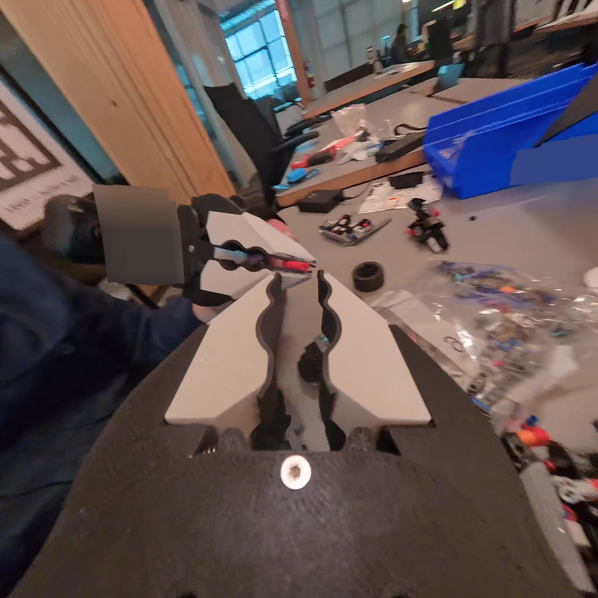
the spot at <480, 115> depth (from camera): 19.9in
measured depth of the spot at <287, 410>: 10.1in
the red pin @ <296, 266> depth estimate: 6.0in
